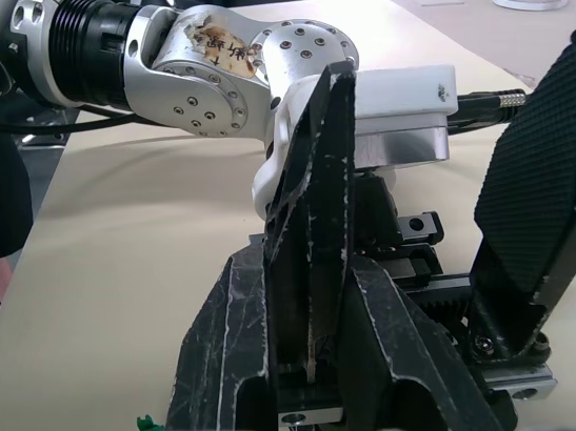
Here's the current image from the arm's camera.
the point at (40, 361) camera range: 16.3 centimeters
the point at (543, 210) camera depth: 7.8 centimeters
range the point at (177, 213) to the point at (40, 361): 10.1 centimeters
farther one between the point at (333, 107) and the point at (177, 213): the point at (177, 213)
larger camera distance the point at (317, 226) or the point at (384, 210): the point at (384, 210)
